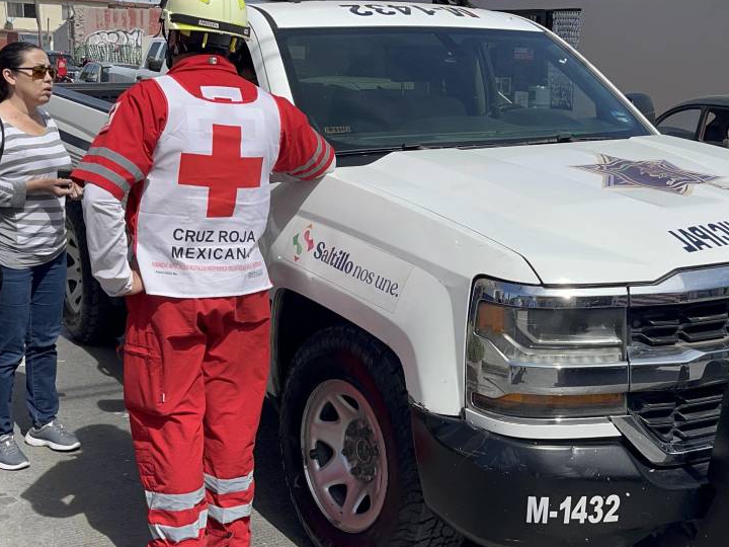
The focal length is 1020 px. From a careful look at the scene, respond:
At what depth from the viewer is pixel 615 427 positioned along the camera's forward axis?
279 cm

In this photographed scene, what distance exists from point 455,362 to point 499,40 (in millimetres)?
2355

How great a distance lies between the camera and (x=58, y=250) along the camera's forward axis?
14.8 feet

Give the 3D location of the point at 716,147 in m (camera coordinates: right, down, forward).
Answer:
(1.54, -0.55, 4.39)

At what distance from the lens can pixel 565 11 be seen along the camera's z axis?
20281 millimetres

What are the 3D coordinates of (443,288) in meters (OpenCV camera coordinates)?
(0.23, 0.04, 2.92)

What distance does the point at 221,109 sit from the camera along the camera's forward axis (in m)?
3.20

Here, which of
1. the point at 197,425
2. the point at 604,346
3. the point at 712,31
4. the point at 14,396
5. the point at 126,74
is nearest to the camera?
the point at 604,346

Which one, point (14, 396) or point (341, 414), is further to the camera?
point (14, 396)

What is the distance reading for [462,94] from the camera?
445 centimetres

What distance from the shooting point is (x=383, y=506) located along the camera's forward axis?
3271 mm

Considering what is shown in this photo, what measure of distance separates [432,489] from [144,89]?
149cm

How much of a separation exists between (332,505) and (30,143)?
1992mm

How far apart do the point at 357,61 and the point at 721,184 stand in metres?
1.62

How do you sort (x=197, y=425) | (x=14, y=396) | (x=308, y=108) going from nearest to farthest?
(x=197, y=425) → (x=308, y=108) → (x=14, y=396)

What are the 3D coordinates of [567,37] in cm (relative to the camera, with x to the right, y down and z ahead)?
(412, -478, 2051)

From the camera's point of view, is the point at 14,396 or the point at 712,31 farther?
the point at 712,31

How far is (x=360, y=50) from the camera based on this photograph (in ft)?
14.3

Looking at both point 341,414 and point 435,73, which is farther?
point 435,73

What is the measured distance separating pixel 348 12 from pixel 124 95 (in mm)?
1651

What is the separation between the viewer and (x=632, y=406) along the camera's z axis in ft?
9.26

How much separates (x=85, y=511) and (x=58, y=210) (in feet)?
4.17

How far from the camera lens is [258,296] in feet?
11.2
